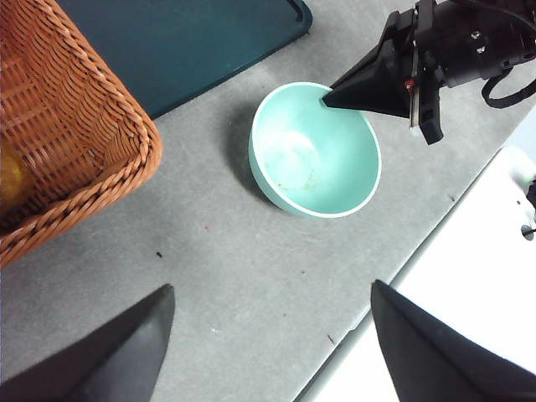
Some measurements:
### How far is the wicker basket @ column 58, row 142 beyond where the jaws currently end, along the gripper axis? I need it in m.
around 0.178 m

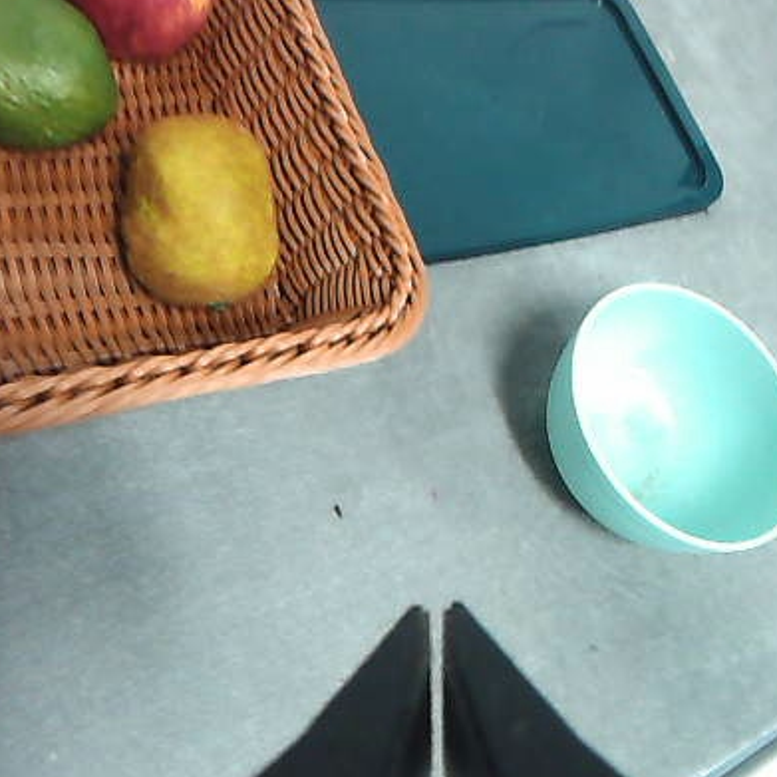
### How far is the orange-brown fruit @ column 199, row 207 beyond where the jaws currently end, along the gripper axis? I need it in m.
around 0.213 m

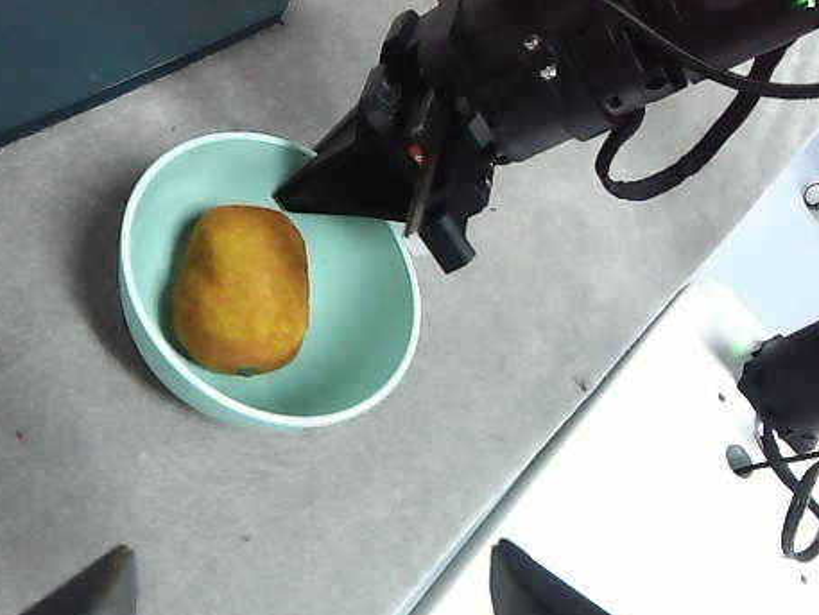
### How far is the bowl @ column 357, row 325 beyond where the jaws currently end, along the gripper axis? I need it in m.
around 0.225 m

